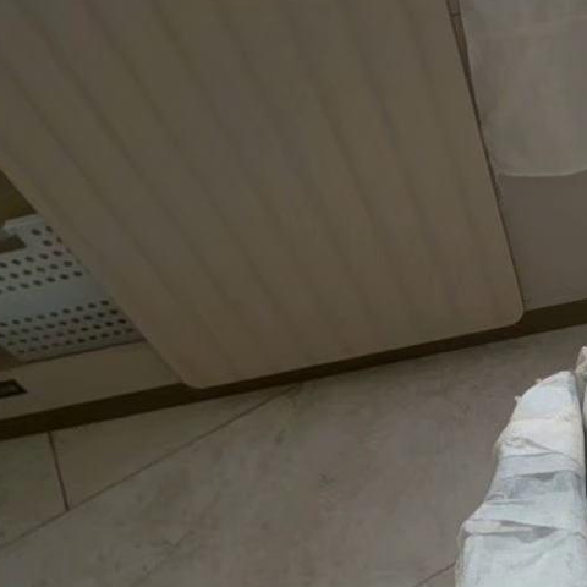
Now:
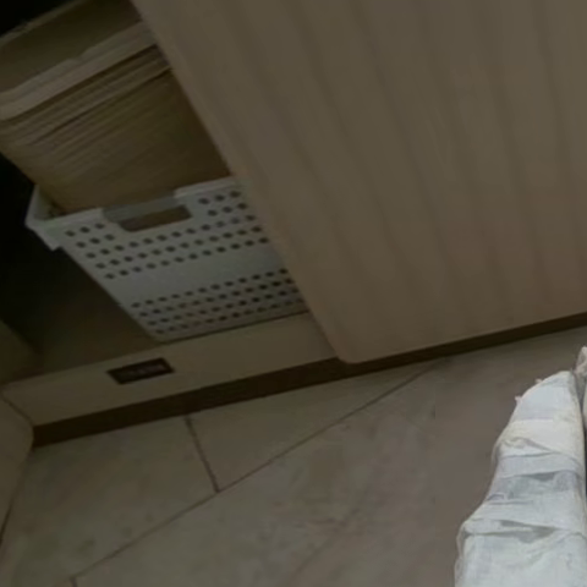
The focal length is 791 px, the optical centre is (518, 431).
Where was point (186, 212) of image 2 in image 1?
[20, 242]
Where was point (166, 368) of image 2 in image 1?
[19, 389]
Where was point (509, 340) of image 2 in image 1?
[358, 368]
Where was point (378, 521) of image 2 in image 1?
[208, 545]
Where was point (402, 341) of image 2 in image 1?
[245, 369]
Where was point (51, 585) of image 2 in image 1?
out of view
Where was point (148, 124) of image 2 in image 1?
out of view
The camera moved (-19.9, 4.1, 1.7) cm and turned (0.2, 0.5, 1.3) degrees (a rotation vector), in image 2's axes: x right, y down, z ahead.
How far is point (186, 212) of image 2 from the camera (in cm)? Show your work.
Same point in image 1: (20, 242)
Lens distortion: too large to triangulate
Estimated depth ~ 81.2 cm
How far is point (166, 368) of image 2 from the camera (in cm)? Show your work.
Same point in image 1: (19, 389)
Lens distortion: too large to triangulate
Estimated depth ~ 92.1 cm
